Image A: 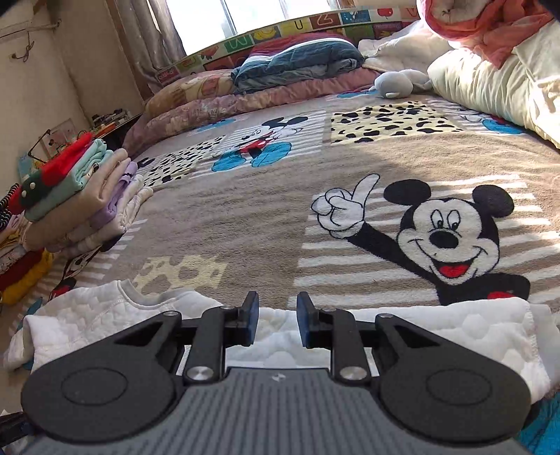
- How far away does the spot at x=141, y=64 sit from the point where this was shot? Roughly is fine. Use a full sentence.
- The spot at x=141, y=64 has a depth from the camera of 125 centimeters.
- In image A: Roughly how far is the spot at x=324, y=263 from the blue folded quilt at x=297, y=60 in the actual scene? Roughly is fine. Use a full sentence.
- Taking depth into account, the spot at x=324, y=263 and the blue folded quilt at x=297, y=60 are 97 centimeters apart.
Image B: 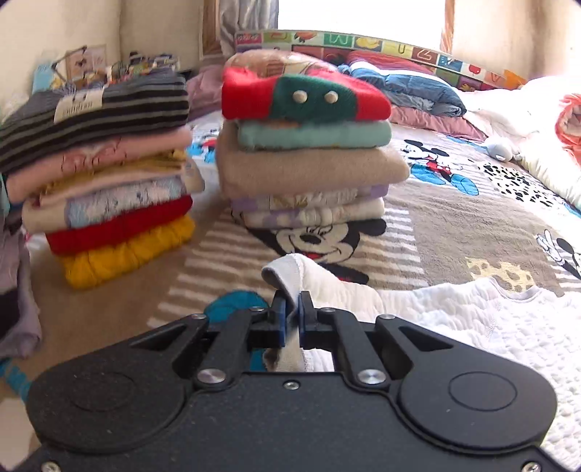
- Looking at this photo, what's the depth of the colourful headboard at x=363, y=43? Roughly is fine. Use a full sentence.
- The colourful headboard at x=363, y=43 is at a depth of 119 centimeters.
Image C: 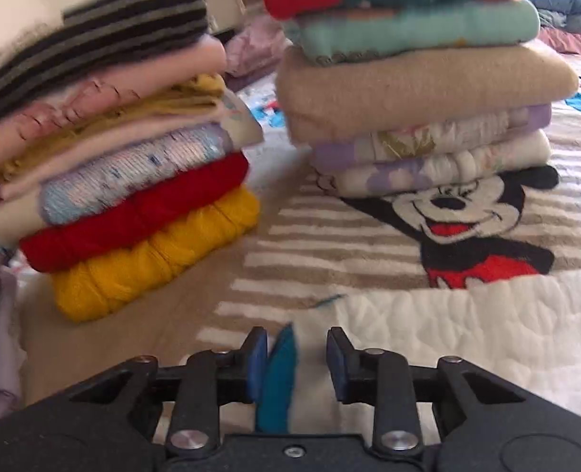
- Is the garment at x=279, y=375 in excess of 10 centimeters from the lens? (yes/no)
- yes
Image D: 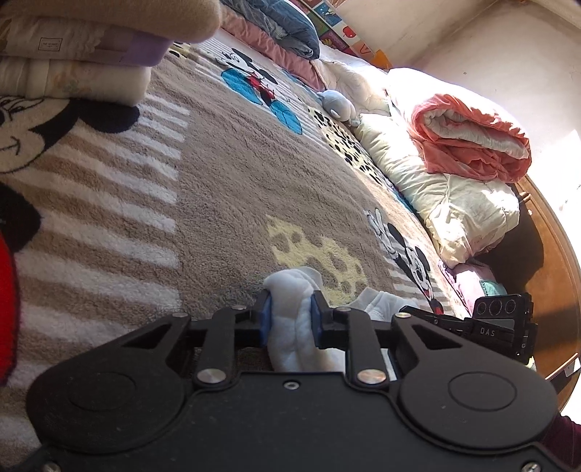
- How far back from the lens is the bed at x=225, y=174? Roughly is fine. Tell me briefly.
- The bed at x=225, y=174 is at a depth of 21 centimeters.
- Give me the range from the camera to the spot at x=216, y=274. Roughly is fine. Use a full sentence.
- The distance from the camera to the spot at x=216, y=274 is 15 centimeters.
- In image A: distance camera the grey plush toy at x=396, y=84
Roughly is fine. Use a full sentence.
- Measured from the camera, the grey plush toy at x=396, y=84 is 60 centimeters away.
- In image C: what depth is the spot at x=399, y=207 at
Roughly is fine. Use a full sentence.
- Measured from the camera, the spot at x=399, y=207 is 27 centimeters away.
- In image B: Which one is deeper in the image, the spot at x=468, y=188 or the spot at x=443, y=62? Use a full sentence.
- Of the pair the spot at x=443, y=62 and the spot at x=468, y=188, the one farther out is the spot at x=443, y=62.
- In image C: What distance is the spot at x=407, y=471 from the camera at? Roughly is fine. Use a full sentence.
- Seen from the camera, the spot at x=407, y=471 lies at a depth of 5 centimeters.
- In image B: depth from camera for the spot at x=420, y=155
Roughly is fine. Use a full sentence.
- The camera is separated from the spot at x=420, y=155 by 69 centimeters.
